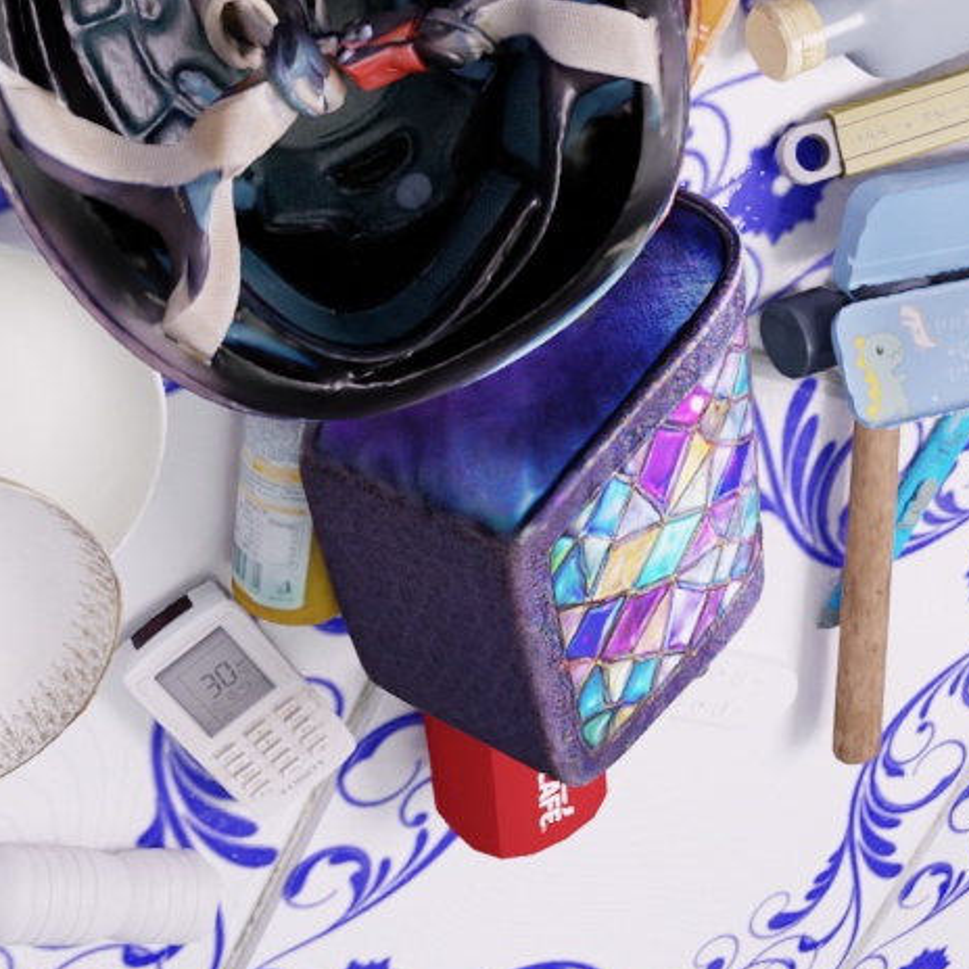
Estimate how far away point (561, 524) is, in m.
0.752
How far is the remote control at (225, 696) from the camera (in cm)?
87.1
